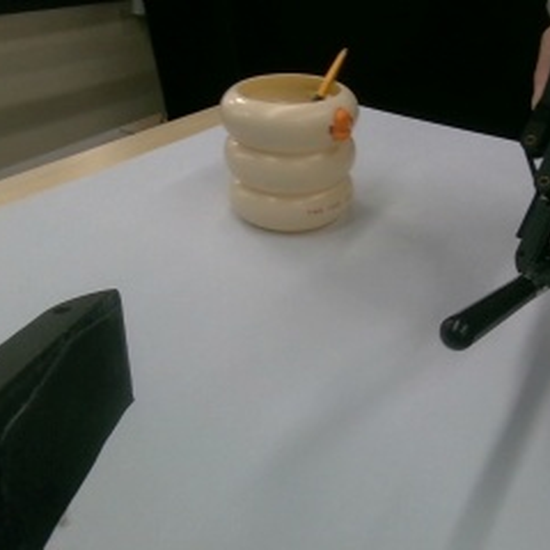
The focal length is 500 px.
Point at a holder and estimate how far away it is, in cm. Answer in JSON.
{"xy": [287, 156], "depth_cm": 35.2}
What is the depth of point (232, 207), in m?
0.400
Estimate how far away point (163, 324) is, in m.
0.303
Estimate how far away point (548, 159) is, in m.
0.238
